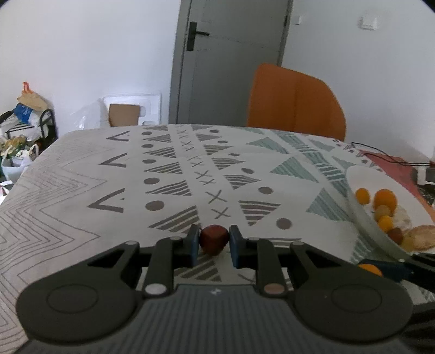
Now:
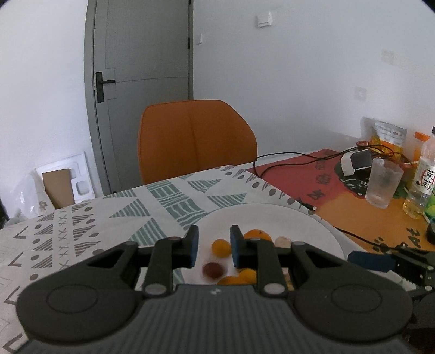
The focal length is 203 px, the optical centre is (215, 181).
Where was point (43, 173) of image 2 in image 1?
[111, 104]
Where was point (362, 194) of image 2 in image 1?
[430, 203]
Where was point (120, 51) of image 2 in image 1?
[218, 8]
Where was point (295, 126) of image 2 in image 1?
[377, 129]
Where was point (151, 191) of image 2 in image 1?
[276, 135]
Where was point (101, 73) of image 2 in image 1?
[195, 23]
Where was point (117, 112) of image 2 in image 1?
[204, 65]
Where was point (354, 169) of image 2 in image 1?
[425, 181]
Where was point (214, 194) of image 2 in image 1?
[334, 156]
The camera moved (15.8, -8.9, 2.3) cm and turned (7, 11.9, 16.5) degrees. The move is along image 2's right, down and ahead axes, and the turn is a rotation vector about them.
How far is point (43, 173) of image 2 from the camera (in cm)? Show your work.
In image 1: (111, 104)
Lens distortion: too large to triangulate
Estimated depth ≈ 111.9 cm
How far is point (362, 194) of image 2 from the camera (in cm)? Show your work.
In image 1: (430, 203)
Lens distortion: too large to triangulate
Estimated depth ≈ 42.0 cm
